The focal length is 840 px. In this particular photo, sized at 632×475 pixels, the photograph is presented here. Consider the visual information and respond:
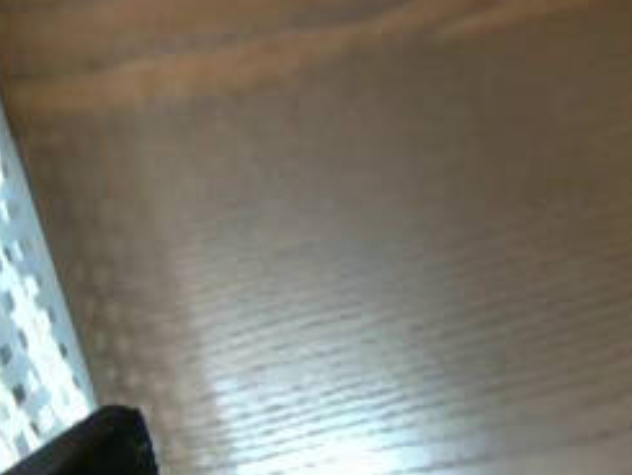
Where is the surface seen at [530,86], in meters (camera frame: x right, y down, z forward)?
(0.078, -0.055, 0.296)

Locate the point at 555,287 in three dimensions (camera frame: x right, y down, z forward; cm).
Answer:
(9.1, 1.9, 31.2)

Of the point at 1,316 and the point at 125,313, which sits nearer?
the point at 1,316

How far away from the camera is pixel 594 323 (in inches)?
12.33

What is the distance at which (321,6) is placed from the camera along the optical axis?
0.30m

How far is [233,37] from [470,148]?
0.10 metres

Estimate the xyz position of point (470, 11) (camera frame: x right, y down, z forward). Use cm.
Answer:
(5.6, -8.1, 29.2)

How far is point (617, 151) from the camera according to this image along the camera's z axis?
0.976 feet

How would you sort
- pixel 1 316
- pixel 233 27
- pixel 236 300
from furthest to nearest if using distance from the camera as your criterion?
1. pixel 236 300
2. pixel 233 27
3. pixel 1 316

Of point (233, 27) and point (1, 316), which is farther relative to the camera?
point (233, 27)

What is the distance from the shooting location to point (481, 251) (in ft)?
1.02

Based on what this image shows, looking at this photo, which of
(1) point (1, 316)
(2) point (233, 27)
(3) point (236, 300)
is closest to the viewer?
(1) point (1, 316)

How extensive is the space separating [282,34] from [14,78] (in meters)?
0.10

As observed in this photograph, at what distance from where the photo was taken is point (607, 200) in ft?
0.99

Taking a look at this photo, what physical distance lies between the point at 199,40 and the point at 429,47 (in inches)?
3.28

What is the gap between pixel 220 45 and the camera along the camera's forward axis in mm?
305

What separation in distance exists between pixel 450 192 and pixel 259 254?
0.07 metres

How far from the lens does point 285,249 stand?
320 millimetres

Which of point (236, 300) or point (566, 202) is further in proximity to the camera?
point (236, 300)

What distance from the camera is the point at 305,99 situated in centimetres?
30.6

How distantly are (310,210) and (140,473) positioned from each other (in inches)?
8.69

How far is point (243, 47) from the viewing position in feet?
1.00

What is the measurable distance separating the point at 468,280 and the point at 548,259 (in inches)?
1.22
